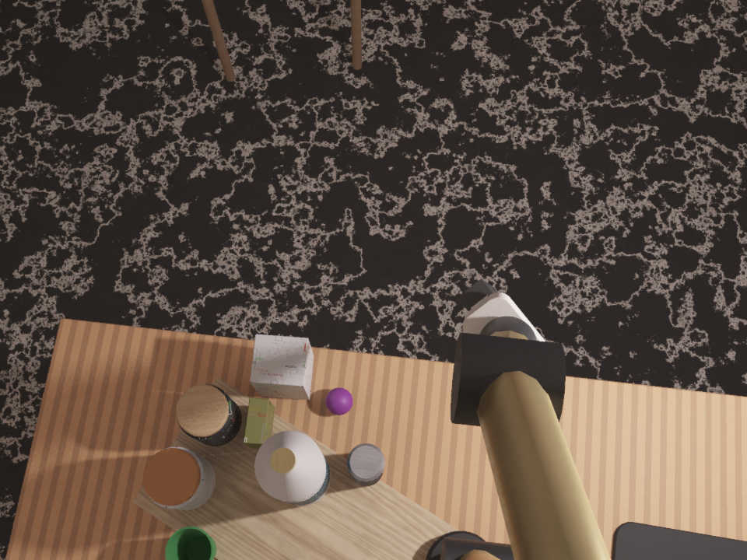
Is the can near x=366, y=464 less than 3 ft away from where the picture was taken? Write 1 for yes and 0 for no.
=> 0
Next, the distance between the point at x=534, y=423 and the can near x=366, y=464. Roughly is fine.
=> 2 ft
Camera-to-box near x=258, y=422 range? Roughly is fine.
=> 4 ft
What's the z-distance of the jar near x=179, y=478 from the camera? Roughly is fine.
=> 4 ft
